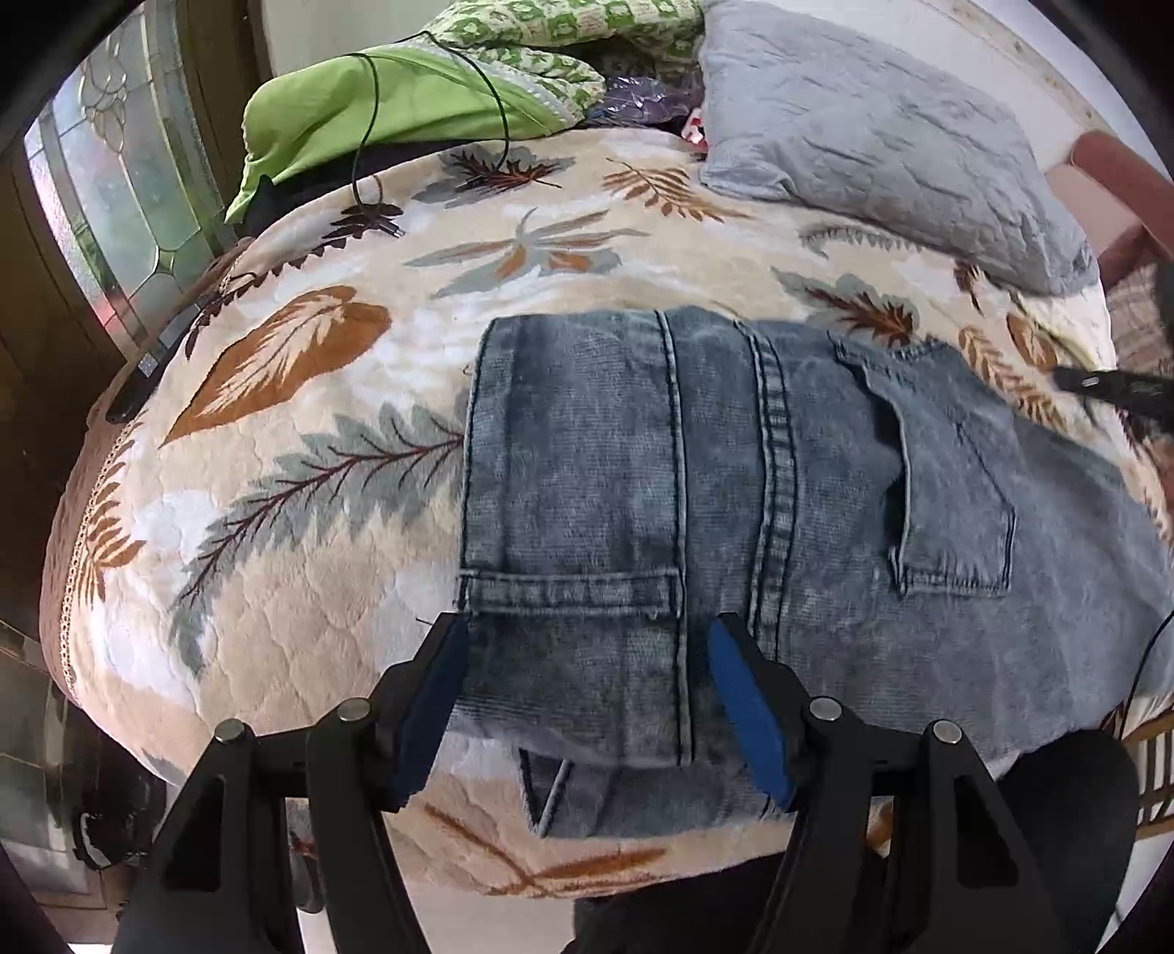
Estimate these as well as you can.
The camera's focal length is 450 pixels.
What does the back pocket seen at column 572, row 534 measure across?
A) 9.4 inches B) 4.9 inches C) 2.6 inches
C) 2.6 inches
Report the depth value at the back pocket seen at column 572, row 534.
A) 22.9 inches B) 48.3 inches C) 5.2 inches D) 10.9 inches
C) 5.2 inches
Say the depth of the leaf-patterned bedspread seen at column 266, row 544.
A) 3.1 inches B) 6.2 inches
B) 6.2 inches
